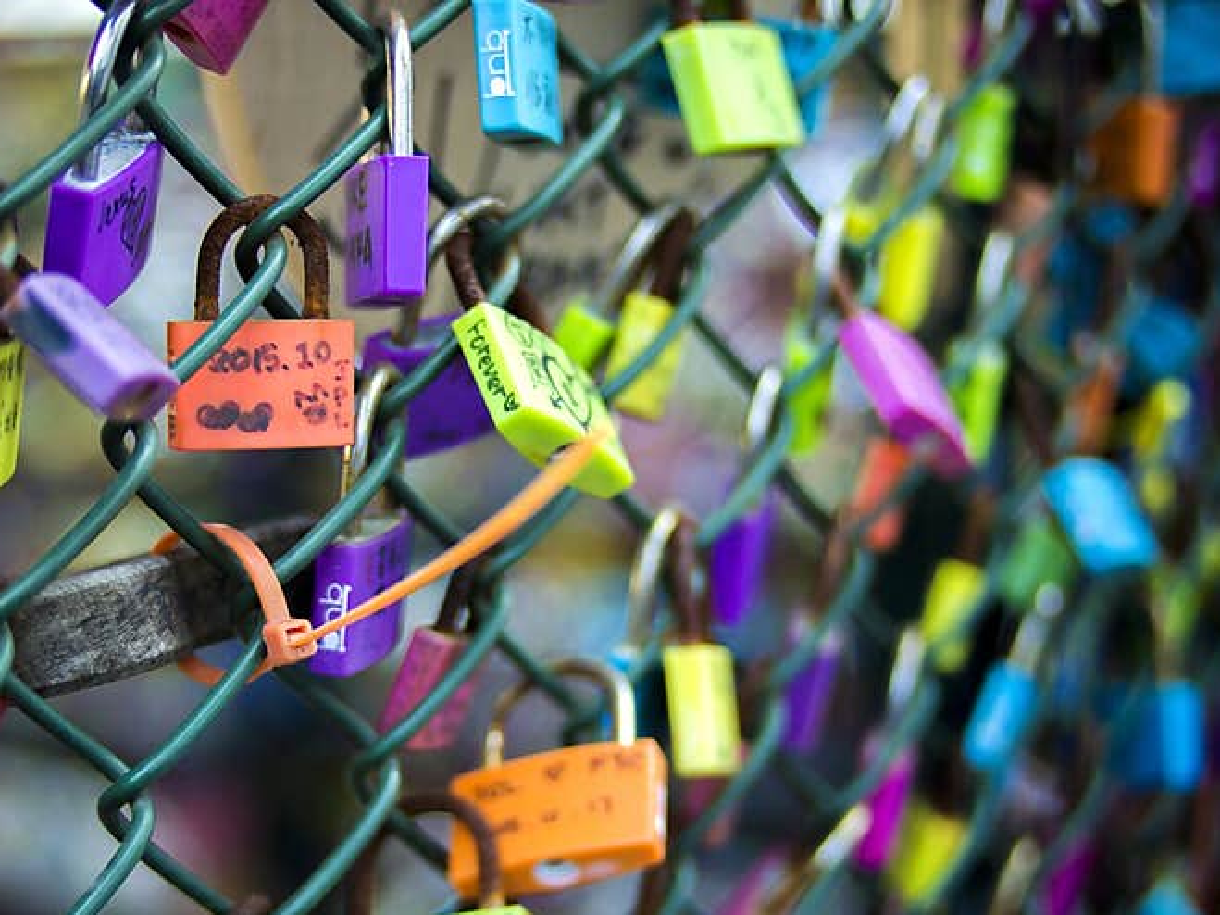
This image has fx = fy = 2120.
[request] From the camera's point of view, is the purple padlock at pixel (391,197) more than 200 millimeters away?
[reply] yes
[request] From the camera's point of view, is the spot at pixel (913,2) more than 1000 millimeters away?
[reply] no
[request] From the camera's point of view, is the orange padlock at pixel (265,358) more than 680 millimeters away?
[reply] no
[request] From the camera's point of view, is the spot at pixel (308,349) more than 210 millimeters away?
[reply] yes
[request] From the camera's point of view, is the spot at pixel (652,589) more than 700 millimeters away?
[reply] no
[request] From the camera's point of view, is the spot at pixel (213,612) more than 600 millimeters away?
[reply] no
